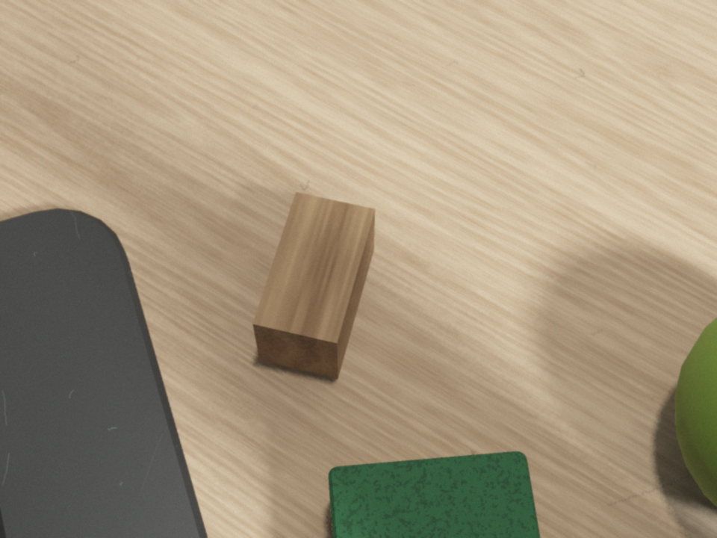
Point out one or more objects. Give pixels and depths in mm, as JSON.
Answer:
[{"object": "block", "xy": [315, 285], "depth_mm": 342}]

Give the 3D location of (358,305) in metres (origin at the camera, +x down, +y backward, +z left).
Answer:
(0.012, -0.367, 0.000)

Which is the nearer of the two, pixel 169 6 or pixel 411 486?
pixel 411 486

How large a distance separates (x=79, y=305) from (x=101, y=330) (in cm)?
1.2

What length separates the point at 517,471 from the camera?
0.313 m

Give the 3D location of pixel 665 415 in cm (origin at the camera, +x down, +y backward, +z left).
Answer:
(4.6, -35.1, -9.6)

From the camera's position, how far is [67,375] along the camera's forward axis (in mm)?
346

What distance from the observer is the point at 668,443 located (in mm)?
346

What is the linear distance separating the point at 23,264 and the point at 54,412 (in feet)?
0.176

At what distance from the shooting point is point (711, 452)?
0.983ft

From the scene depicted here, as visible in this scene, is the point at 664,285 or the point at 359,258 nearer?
the point at 359,258

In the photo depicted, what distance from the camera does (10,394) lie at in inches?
13.49

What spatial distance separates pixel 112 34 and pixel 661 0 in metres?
0.211

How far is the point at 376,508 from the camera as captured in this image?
307 mm

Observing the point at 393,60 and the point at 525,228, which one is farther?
the point at 393,60

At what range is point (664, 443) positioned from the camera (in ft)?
1.136

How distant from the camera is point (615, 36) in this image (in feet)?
1.391

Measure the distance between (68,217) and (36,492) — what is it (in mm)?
94
